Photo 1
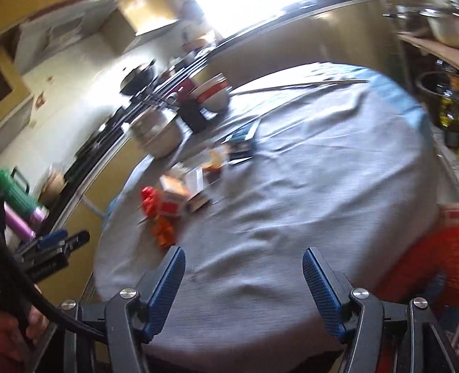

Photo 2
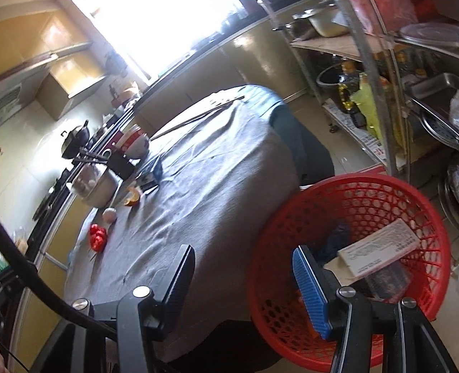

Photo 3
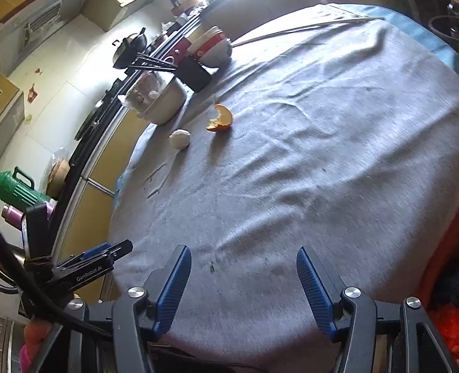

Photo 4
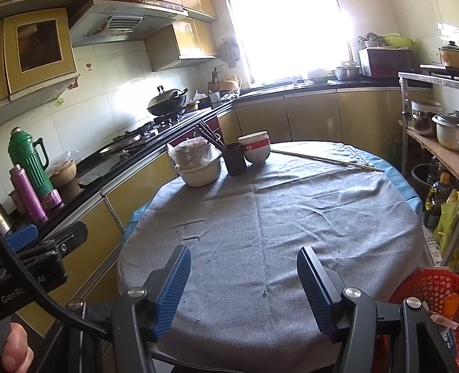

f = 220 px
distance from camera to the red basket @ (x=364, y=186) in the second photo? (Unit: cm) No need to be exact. about 26 centimeters
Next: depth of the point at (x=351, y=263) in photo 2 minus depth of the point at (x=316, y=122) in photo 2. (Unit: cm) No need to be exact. about -111 centimeters
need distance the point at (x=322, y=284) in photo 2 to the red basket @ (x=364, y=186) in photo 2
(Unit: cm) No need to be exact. about 23 centimeters
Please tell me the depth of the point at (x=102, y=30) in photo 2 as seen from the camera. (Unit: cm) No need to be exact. about 160 centimeters
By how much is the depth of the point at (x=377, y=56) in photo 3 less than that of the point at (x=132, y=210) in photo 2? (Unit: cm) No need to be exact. 29 centimeters
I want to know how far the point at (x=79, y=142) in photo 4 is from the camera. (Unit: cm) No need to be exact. about 112 centimeters
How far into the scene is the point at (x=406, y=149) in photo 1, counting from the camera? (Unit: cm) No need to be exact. about 21 centimeters
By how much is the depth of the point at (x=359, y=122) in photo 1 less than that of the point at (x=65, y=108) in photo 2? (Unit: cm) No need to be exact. 114 centimeters
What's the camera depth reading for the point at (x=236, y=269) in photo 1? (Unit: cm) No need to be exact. about 25 centimeters
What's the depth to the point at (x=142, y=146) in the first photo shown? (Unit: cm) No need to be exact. about 68 centimeters
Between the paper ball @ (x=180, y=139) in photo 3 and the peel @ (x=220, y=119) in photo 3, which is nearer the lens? the peel
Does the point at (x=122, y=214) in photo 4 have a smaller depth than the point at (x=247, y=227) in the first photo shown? no
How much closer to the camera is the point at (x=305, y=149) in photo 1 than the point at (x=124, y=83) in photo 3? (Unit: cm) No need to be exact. 75 centimeters
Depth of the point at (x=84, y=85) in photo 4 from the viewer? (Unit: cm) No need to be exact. about 110 centimeters
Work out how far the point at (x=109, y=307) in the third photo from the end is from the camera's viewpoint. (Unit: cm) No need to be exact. about 7 centimeters
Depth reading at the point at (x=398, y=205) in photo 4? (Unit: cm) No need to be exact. about 40 centimeters
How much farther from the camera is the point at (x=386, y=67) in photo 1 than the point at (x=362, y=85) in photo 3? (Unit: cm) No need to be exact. 86 centimeters
